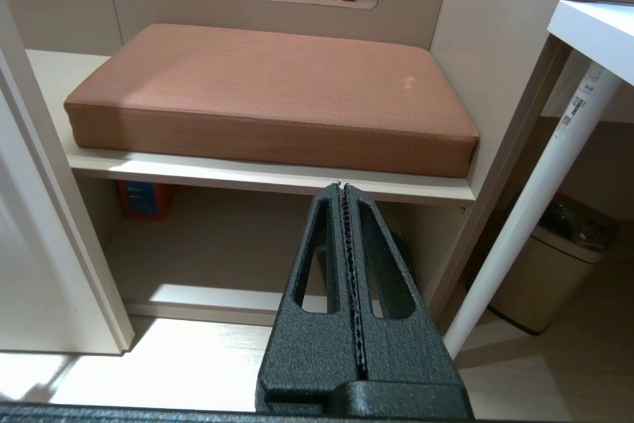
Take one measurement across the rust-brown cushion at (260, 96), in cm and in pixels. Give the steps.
Physical size: about 67.5 cm
Opposite edges: (83, 82), (466, 113)
Apparent size = sqrt((466 - 83)^2 + (113 - 82)^2) = 384 px
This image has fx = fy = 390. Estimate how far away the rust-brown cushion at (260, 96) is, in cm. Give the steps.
Depth = focal length * physical size / apparent size = 390 * 67.5 / 384 = 68.6 cm
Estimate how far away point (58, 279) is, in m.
0.678
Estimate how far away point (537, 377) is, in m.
0.872
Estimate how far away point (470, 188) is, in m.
0.663
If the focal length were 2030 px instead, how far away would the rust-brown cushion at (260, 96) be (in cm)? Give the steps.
Depth = focal length * physical size / apparent size = 2030 * 67.5 / 384 = 356.8 cm
